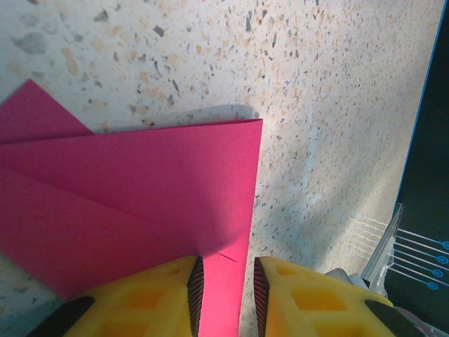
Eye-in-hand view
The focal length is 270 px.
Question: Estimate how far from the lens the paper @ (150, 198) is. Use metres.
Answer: 0.073 m

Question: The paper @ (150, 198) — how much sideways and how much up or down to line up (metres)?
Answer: left by 0.021 m, up by 0.032 m

